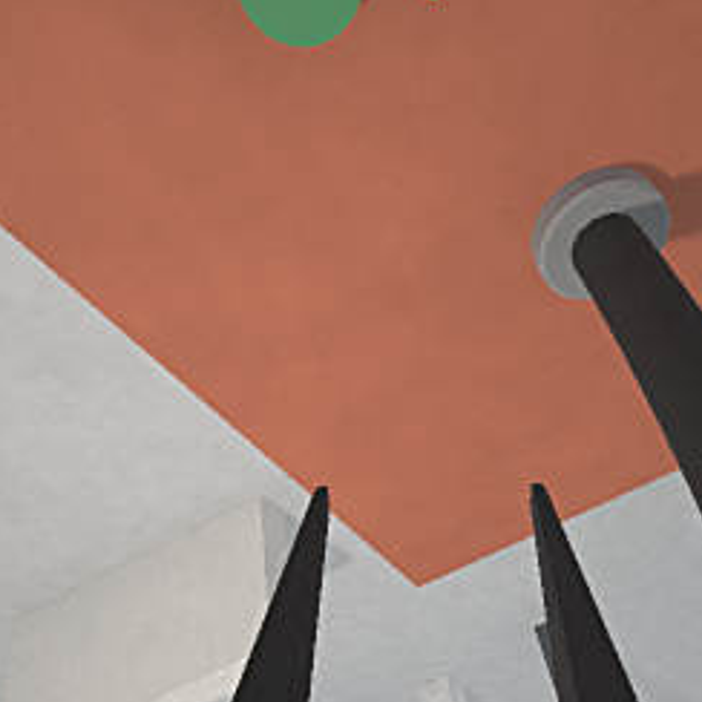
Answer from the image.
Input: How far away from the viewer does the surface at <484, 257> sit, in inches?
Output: 19.0 in from the camera.
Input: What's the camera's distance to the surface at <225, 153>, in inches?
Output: It's about 16.5 in away.
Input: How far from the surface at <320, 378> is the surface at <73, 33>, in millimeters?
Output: Around 257 mm.
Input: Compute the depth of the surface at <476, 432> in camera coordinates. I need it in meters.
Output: Its depth is about 0.596 m.
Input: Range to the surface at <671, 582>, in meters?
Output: About 2.445 m from the camera.
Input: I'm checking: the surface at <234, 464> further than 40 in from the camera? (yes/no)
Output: Yes.
